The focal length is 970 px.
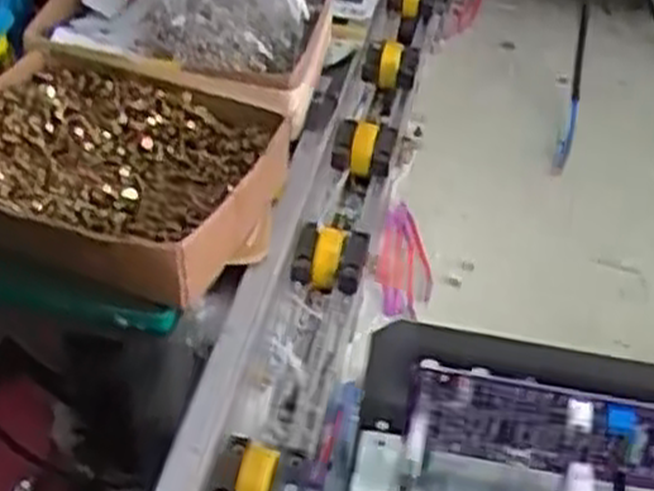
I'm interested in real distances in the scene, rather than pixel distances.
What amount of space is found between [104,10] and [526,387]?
612mm

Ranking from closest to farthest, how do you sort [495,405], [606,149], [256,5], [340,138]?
[495,405] → [256,5] → [340,138] → [606,149]

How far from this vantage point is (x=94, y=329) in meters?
0.678

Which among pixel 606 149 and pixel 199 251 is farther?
pixel 606 149

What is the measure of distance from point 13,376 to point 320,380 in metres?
0.418

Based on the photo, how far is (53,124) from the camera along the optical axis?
745 mm

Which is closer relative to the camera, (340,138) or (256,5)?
(256,5)

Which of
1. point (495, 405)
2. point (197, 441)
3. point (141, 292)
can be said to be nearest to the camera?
point (495, 405)

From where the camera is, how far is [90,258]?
0.634 meters

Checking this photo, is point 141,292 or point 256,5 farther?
point 256,5

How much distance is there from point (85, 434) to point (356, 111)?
0.403 m

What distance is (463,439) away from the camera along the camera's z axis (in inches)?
15.91

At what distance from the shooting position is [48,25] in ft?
2.769

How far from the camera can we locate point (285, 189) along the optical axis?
2.584 feet

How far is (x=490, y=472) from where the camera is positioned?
41.1 cm

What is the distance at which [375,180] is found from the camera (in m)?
0.874

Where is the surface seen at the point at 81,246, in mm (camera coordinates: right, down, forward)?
(-156, 0, 631)

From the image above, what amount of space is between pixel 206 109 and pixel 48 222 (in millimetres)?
167

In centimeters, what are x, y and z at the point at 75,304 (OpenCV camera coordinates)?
(-16.9, 3.9, 66.4)

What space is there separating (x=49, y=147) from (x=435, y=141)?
0.801m

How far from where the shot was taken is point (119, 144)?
74.9 centimetres

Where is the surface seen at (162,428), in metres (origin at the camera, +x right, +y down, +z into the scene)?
(-0.114, 0.127, 0.683)
